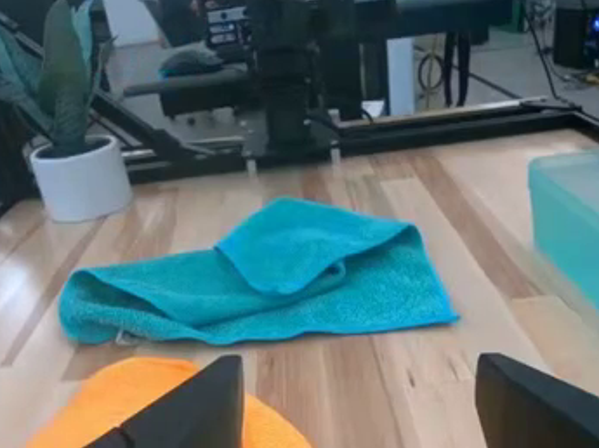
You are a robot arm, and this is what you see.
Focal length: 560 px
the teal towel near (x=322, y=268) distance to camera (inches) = 16.6
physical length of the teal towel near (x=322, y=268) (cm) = 27.8
